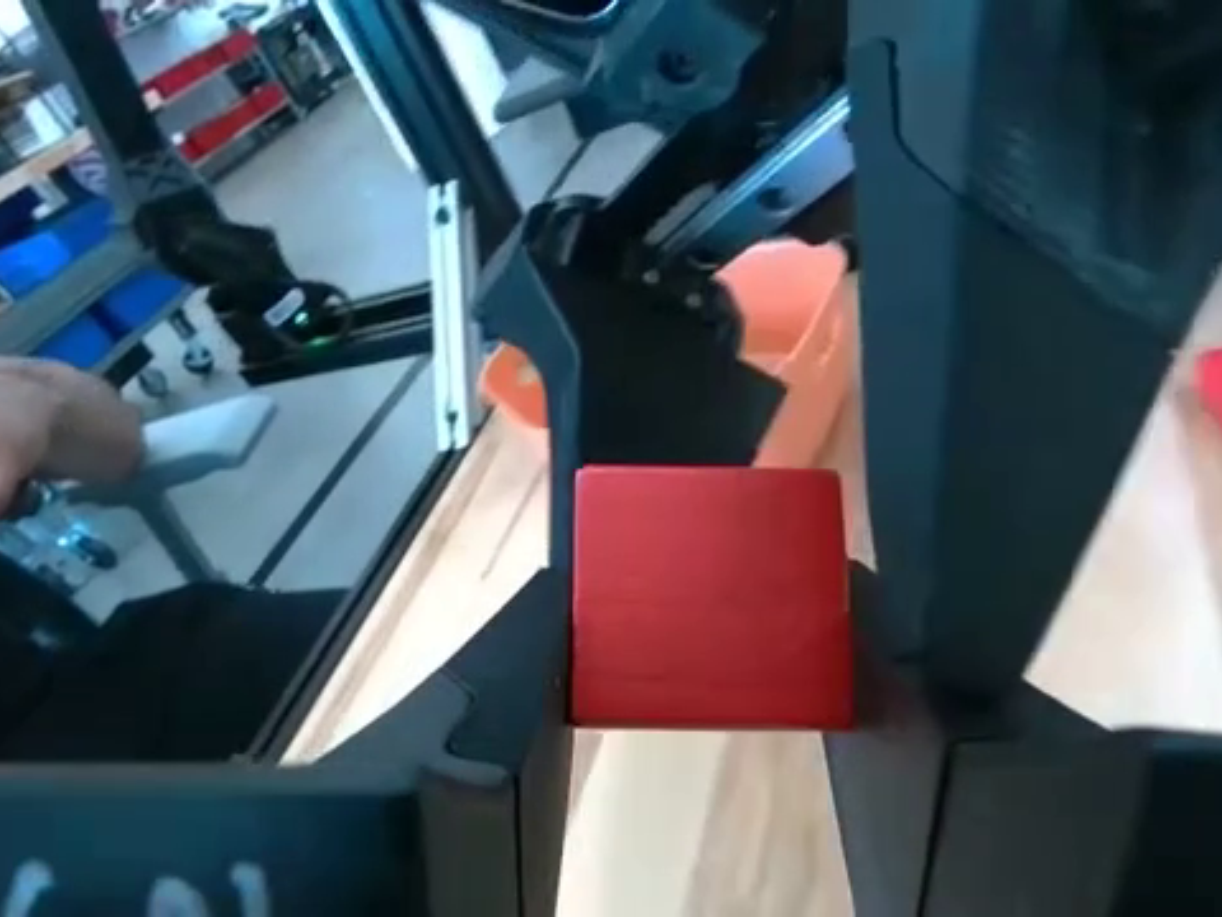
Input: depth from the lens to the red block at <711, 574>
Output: Approximately 8.9 cm.
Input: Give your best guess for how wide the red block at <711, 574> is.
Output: My estimate is 2.9 cm.
